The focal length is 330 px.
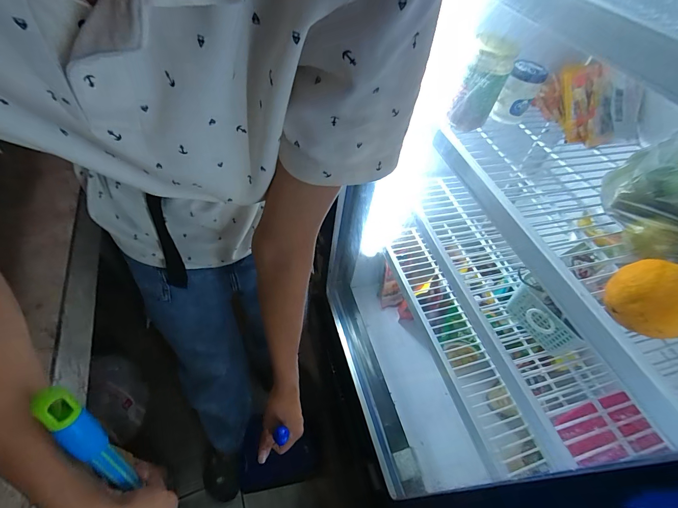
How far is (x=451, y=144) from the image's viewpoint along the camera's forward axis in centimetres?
46.7

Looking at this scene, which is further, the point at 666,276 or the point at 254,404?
the point at 254,404

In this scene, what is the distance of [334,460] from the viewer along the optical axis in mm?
1023

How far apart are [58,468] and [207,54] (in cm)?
31.5

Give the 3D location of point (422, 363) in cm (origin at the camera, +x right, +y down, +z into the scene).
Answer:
(22.3, 29.3, 87.7)

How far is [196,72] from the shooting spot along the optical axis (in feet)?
0.649

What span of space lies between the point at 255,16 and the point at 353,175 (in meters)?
0.128

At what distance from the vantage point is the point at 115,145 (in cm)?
24.1

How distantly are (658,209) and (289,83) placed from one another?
1.323 ft

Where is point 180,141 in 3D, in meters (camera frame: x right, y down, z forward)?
(-0.114, -0.081, 0.235)

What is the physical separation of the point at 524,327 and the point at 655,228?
0.197 metres

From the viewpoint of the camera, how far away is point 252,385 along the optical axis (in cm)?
105.5

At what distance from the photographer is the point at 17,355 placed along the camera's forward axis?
0.243 metres

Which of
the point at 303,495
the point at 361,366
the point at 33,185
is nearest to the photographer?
the point at 33,185

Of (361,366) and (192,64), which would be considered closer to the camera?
(192,64)

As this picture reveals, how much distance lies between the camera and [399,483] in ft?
2.273

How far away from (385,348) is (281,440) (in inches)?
18.51

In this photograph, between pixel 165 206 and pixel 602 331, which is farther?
pixel 165 206

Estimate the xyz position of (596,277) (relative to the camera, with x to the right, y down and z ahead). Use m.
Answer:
(0.322, 0.029, 0.409)

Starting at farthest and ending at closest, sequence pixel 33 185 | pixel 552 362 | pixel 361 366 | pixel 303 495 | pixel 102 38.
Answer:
pixel 303 495 → pixel 361 366 → pixel 33 185 → pixel 552 362 → pixel 102 38

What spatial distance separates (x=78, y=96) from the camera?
0.635 feet

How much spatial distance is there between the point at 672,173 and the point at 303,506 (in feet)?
3.862

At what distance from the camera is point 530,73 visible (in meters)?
0.512
